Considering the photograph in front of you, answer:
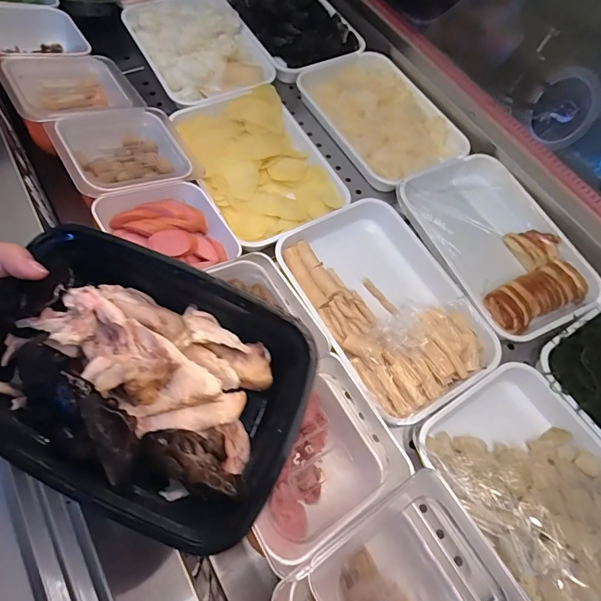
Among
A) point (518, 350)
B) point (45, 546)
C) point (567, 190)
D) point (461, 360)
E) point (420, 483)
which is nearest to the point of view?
point (45, 546)

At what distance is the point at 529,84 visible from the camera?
6.173ft

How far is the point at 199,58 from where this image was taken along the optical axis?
0.72 metres

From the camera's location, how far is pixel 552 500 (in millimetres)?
464

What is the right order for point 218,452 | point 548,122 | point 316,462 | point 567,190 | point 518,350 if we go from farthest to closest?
point 548,122 > point 567,190 > point 518,350 > point 316,462 > point 218,452

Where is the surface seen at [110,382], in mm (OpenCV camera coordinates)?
(-108, 46, 226)

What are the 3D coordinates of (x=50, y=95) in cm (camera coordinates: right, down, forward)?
(-35.7, -29.3, 55.1)

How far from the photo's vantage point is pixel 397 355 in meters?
0.53

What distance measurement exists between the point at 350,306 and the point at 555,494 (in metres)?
0.30

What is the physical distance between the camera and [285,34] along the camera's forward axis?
0.74 meters

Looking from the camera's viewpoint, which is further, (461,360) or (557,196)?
(557,196)

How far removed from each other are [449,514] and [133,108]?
2.098 ft

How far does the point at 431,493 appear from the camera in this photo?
41.8cm

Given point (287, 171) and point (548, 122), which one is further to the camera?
point (548, 122)

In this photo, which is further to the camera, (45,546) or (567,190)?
(567,190)

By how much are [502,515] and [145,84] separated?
83.2 centimetres

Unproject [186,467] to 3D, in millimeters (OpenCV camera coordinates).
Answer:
(-61, 89, 218)

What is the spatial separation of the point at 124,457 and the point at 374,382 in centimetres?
34.5

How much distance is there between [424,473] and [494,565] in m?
0.10

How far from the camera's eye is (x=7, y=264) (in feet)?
0.78

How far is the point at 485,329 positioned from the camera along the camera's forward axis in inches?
21.96

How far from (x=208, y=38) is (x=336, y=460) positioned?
0.73 metres

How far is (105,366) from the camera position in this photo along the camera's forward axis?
23.2 centimetres
